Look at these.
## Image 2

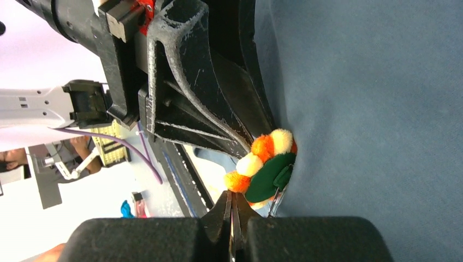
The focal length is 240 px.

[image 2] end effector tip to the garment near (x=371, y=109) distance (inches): 3.5
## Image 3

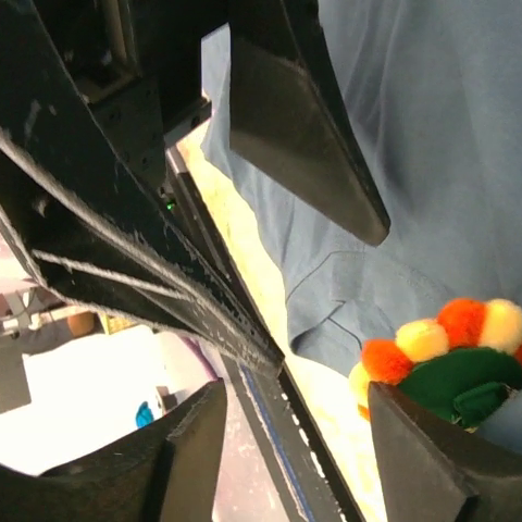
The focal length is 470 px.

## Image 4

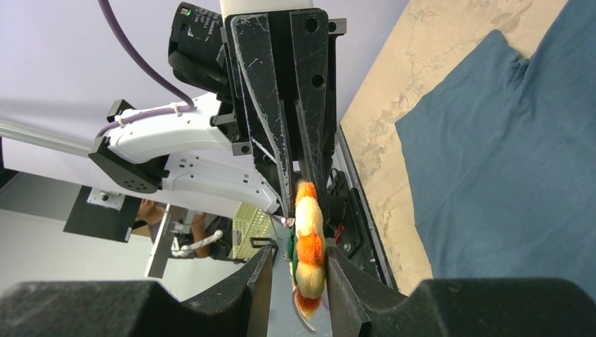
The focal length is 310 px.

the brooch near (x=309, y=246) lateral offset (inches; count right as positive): 0.2
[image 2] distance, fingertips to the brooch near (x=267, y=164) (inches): 1.1
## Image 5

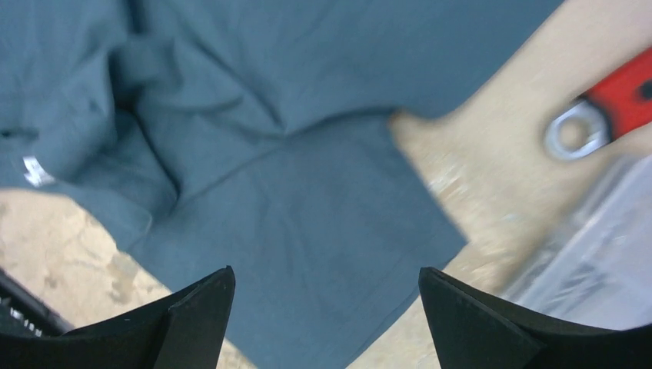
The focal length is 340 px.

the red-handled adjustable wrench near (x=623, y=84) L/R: right
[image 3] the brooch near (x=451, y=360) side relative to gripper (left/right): right
